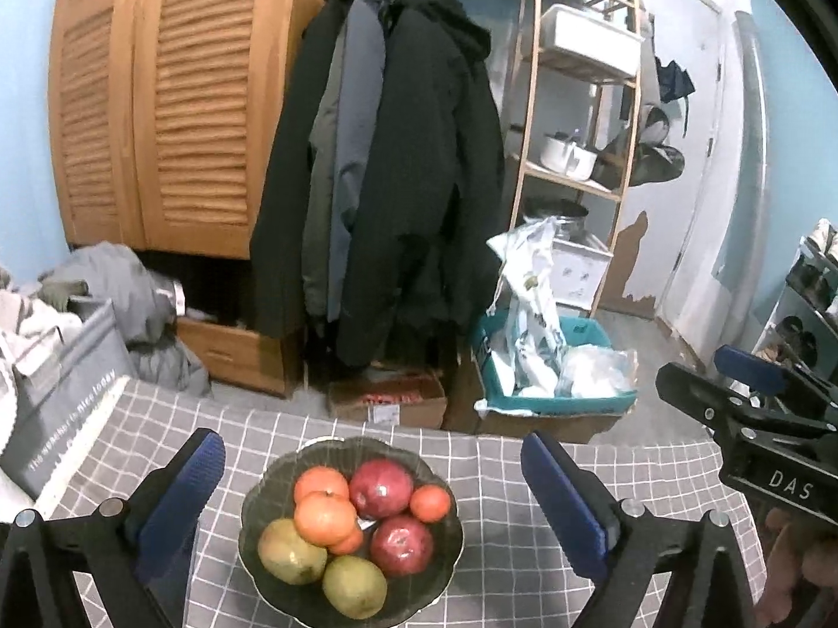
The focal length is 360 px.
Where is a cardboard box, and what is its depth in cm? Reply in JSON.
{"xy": [359, 411], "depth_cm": 81.0}
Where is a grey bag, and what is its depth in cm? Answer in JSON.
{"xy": [85, 361], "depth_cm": 42.3}
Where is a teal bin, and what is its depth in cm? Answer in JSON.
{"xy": [579, 331], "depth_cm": 81.7}
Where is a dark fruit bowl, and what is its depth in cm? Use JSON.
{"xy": [267, 503], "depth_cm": 36.8}
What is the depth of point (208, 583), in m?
0.297
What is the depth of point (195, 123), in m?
0.592
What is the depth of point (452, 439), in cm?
47.7
